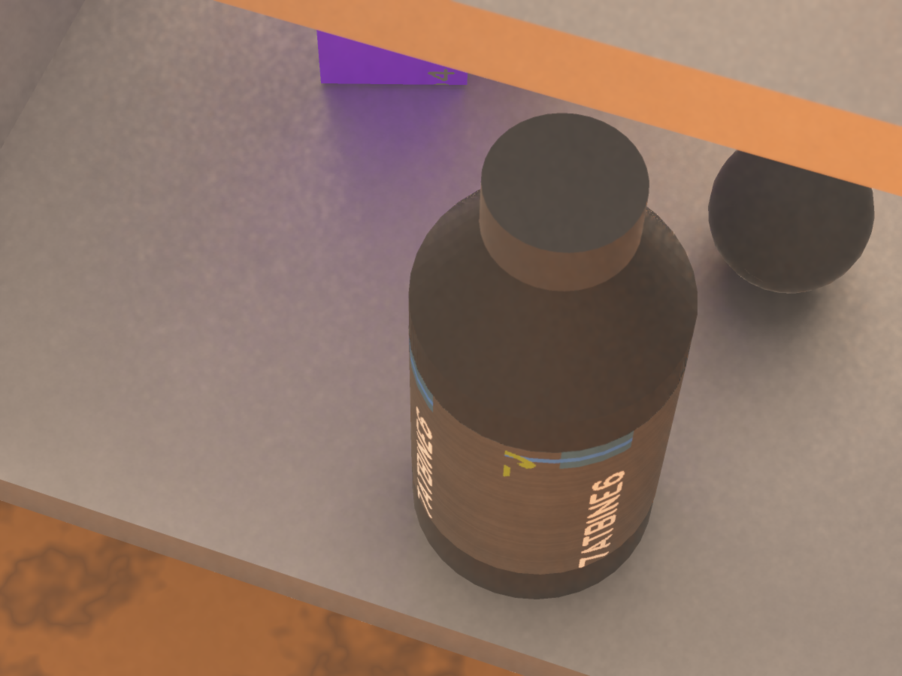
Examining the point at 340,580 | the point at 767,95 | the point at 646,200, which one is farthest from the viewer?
the point at 340,580

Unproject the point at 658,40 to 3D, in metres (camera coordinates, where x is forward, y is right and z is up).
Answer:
(0.243, 0.026, 0.037)

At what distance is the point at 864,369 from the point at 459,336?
0.481 ft

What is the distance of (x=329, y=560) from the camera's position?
0.445 m

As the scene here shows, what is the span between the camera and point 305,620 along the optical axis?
45.3cm

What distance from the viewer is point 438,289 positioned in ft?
1.205

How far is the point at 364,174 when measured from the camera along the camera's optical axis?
498mm

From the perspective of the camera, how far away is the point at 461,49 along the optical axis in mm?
254

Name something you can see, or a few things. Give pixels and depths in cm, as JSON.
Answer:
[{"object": "bottle", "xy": [546, 360], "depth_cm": 35.7}]

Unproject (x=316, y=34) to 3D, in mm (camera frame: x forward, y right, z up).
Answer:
(520, -36, 82)

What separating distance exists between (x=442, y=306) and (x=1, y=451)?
0.471 feet

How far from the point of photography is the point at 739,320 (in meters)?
0.478

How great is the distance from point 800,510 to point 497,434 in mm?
110

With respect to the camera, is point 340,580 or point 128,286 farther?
point 128,286

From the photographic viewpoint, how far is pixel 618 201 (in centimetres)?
34.2

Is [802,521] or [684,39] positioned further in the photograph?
[802,521]

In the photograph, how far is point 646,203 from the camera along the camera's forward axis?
34.1 centimetres

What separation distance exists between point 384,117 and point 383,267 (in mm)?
46
